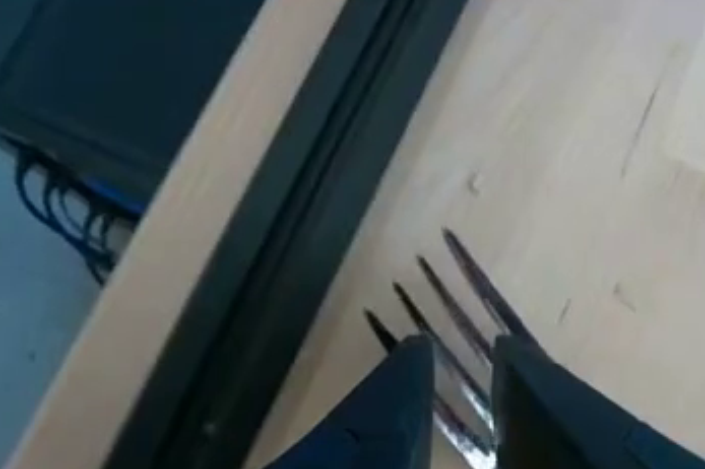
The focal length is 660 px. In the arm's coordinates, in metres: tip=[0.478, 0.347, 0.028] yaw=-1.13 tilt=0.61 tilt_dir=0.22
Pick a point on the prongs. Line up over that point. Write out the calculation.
Prongs: pixel (441, 291)
Spot straight below the gripper: (433, 372)
Gap right in the image ≈ 0.002 m
Gap up in the image ≈ 0.016 m
Image right, in the arm's axes = (cos(yaw), sin(yaw)) = (cos(-1.13), sin(-1.13)) = (0.427, -0.904)
Image up, in the arm's axes = (-sin(yaw), cos(yaw)) = (0.904, 0.427)
Move = gap right × image right + gap up × image up = 0.002 × (0.427, -0.904) + 0.016 × (0.904, 0.427) = (0.015, 0.005) m
Target = tip + move = (0.478, 0.347) + (0.015, 0.005) = (0.493, 0.352) m
Length of the move = √(0.015² + 0.005²) = 0.016 m
Already lined up (within 0.02 m)? 0.016 < 0.02, so yes
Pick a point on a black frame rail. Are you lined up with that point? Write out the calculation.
Black frame rail: pixel (332, 141)
Spot straight below the gripper: (433, 372)
Gap right in the image ≈ -0.022 m
Gap up in the image ≈ 0.038 m
Image right, in the arm's axes = (cos(yaw), sin(yaw)) = (cos(-1.13), sin(-1.13)) = (0.427, -0.904)
Image up, in the arm's axes = (-sin(yaw), cos(yaw)) = (0.904, 0.427)
Move = gap right × image right + gap up × image up = -0.022 × (0.427, -0.904) + 0.038 × (0.904, 0.427) = (0.025, 0.036) m
Target = tip + move = (0.478, 0.347) + (0.025, 0.036) = (0.503, 0.383) m
Length of the move = √(0.025² + 0.036²) = 0.044 m
Lined up (within 0.02 m)? 0.044 ≥ 0.02, so no
